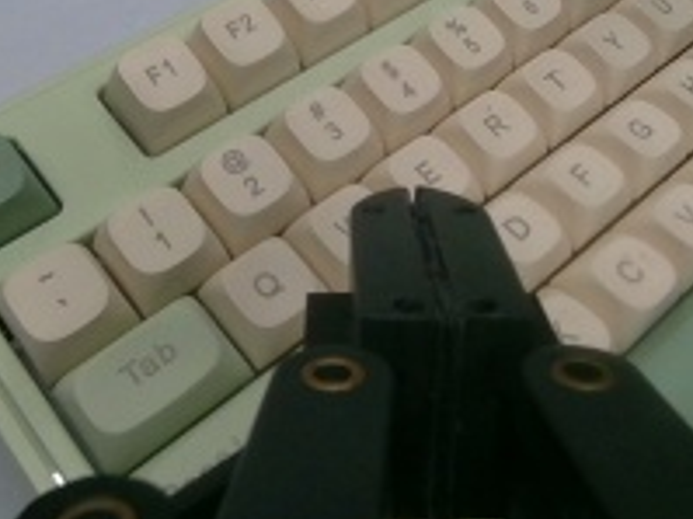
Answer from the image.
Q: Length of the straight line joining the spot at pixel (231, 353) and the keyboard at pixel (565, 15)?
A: approximately 10.6 cm
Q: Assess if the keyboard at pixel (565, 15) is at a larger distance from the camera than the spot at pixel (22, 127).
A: yes
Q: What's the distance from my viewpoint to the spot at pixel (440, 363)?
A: approximately 7.6 cm
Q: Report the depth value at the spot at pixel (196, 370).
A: approximately 12.0 cm
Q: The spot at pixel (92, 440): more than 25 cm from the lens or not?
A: no
